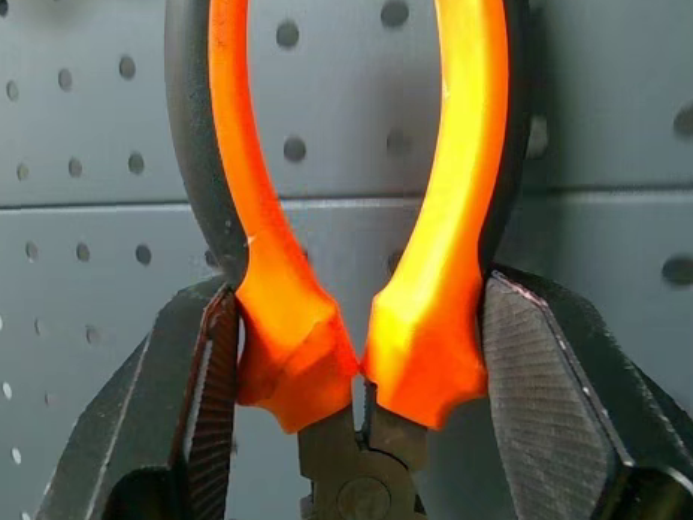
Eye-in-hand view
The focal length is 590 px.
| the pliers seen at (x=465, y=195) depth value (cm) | 8.7 |
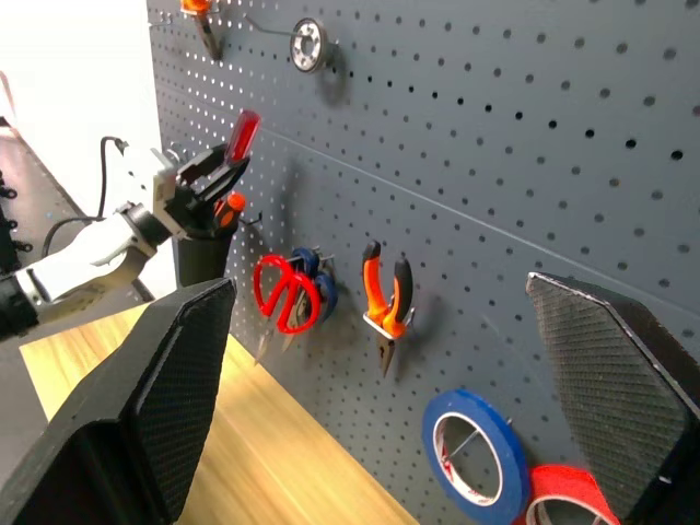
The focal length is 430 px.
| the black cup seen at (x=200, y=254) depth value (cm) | 54.3 |
